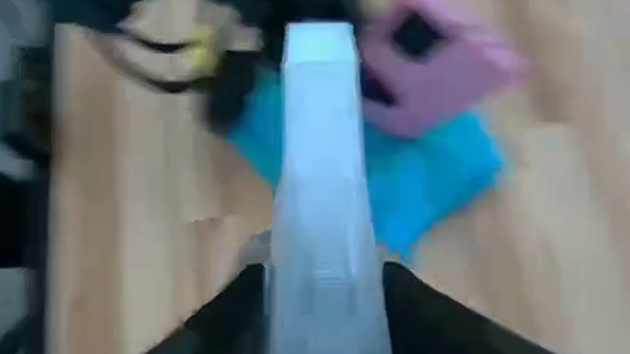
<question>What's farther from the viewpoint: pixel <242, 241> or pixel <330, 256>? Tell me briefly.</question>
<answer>Pixel <242, 241> is deeper.</answer>
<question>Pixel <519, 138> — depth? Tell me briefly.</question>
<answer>Depth: 37.8 cm.</answer>
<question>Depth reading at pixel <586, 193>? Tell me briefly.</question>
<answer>Maybe 36.0 cm.</answer>
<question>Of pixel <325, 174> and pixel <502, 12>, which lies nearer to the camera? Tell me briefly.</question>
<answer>Pixel <325, 174> sits closer.</answer>
